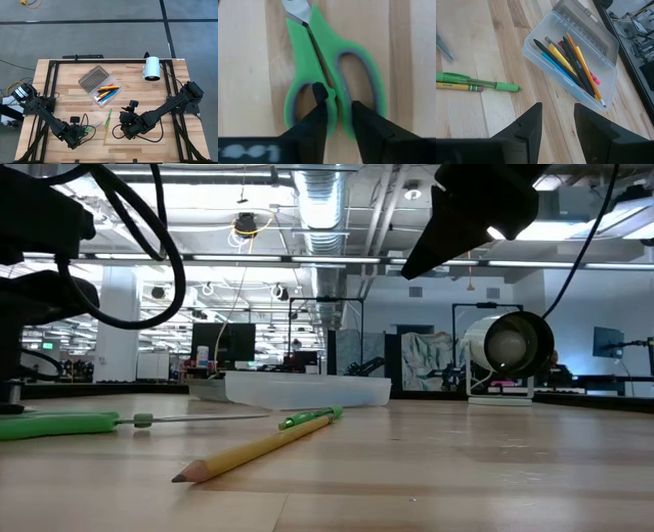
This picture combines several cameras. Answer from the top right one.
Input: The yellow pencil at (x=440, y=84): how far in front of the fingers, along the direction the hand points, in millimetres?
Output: 83 millimetres forward.
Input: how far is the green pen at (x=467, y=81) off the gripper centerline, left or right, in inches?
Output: 4.8 inches left, approximately.
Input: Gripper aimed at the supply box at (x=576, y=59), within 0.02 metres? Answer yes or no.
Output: no
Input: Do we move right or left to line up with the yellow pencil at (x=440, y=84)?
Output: Left, I think.
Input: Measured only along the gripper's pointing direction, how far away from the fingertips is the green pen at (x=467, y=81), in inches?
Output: Estimated 4.0 inches.
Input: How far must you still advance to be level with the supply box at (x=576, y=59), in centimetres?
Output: Estimated 22.8 centimetres.
